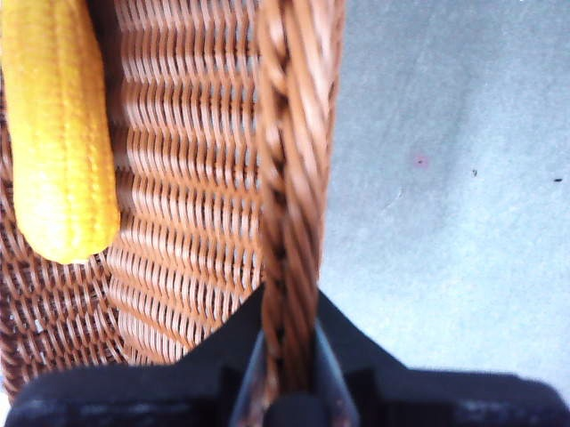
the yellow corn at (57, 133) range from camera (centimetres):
18
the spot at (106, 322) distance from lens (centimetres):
23
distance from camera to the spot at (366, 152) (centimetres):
30
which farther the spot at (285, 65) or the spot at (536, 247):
spot at (536, 247)
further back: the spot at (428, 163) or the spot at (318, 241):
spot at (428, 163)
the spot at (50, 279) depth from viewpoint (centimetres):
22
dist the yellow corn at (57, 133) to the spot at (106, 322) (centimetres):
11
